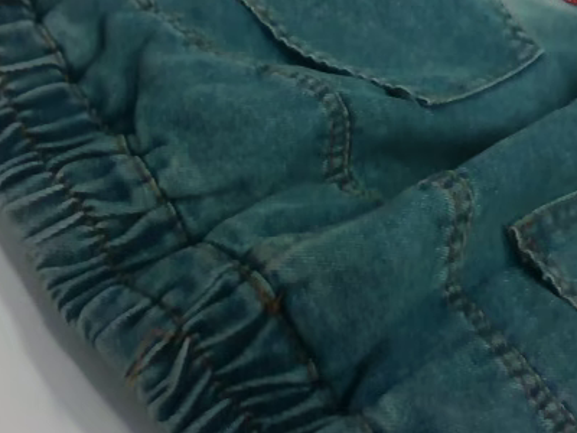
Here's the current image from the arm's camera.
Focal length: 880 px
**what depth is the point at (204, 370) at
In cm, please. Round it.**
22 cm

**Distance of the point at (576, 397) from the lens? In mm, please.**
256 mm

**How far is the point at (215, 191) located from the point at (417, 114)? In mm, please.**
85 mm

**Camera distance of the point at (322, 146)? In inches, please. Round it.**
11 in

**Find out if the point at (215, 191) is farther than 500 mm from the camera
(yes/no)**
No

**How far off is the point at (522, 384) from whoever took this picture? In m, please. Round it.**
0.25 m

